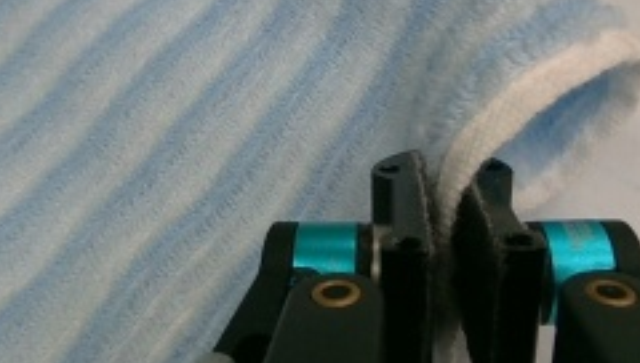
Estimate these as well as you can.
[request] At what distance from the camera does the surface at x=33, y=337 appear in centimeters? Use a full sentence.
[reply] The camera's distance to the surface at x=33, y=337 comes out to 12.5 cm.
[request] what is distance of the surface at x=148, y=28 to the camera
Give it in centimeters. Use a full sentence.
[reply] The z-distance from the camera to the surface at x=148, y=28 is 17.1 cm.
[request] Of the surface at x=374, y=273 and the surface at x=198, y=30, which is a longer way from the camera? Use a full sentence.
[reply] Of the surface at x=374, y=273 and the surface at x=198, y=30, the one with the larger depth is the surface at x=198, y=30.
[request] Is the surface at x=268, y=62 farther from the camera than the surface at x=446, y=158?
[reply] Yes
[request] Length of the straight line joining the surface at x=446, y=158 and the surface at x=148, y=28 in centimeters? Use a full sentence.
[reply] The direct distance between the surface at x=446, y=158 and the surface at x=148, y=28 works out to 10.9 cm.
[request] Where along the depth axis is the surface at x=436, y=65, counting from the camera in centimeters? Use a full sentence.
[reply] From the viewpoint of this photo, the surface at x=436, y=65 is 12.1 cm away.
